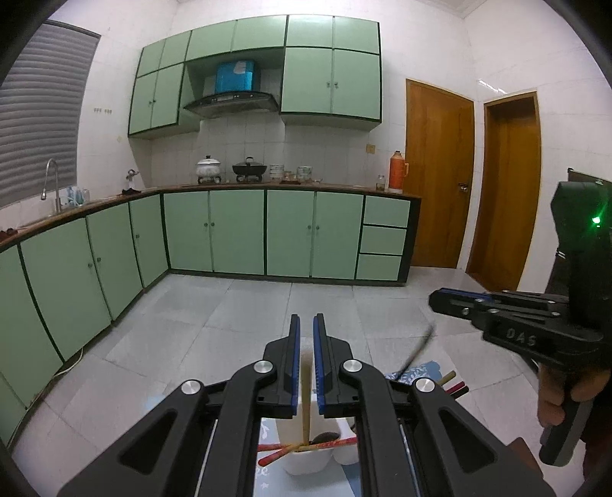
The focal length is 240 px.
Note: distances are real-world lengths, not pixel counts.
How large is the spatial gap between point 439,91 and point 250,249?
256.2 cm

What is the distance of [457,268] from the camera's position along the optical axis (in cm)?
244.0

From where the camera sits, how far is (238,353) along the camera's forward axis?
3.768 feet

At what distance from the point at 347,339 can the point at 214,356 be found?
75.7cm

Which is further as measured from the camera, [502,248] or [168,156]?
[168,156]

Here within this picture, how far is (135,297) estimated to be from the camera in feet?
4.881

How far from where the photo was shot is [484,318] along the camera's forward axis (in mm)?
104

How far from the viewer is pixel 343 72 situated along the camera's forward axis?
4.569ft

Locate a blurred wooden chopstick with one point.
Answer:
[306, 398]

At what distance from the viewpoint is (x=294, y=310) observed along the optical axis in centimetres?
158.2

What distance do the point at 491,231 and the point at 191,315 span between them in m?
3.017

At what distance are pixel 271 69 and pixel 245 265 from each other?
1.961 m

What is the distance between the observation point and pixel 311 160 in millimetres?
2087

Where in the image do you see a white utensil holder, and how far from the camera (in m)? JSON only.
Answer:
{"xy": [306, 457], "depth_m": 0.193}

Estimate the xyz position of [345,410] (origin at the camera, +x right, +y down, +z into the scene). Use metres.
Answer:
(0.013, 0.050, 0.066)

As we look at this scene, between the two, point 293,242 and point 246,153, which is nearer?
point 293,242

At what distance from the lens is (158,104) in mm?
1474

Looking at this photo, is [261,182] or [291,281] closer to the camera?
[261,182]

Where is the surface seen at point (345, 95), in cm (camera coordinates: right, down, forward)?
(30.6, -127.9, 147.0)
